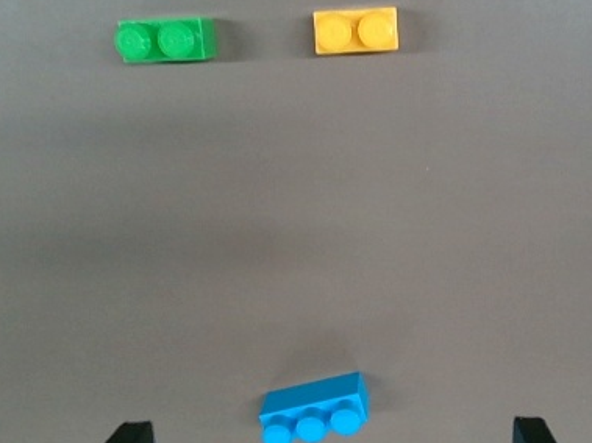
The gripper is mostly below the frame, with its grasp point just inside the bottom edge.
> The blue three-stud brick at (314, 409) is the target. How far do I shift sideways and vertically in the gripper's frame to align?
4.5 centimeters to the left, 16.1 centimeters down
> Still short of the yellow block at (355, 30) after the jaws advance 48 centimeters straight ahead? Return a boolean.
False
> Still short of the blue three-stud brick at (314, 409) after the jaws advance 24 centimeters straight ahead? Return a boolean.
True
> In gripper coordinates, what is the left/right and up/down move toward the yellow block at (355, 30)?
0.5 centimeters to the left, 16.5 centimeters up
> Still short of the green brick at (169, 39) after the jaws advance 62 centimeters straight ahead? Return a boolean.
False
